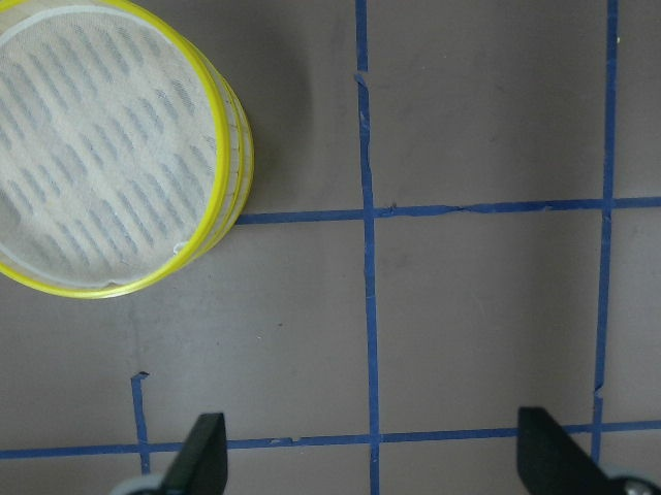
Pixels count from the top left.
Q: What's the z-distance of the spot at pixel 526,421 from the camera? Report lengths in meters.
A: 0.139 meters
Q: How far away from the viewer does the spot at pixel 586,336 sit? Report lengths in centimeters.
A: 49.4 centimeters
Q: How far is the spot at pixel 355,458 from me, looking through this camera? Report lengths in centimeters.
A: 51.2 centimeters
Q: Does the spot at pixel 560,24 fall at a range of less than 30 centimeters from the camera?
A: No
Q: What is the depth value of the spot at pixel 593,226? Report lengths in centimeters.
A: 47.6 centimeters
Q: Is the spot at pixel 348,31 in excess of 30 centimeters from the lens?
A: Yes
